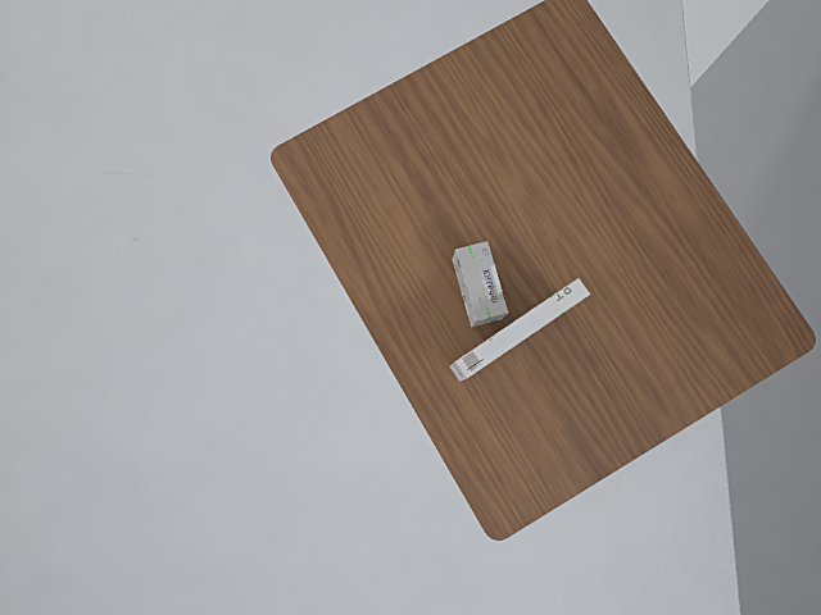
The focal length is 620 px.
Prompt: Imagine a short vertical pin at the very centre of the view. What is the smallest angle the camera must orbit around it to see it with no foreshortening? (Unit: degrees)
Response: About 82°

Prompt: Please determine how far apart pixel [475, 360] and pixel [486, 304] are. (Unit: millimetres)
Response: About 57 mm

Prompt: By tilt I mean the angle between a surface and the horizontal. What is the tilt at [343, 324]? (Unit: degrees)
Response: About 0°

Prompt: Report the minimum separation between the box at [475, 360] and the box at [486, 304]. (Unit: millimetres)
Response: About 8 mm

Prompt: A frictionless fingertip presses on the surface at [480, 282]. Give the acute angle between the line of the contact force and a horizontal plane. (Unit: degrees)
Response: About 90°

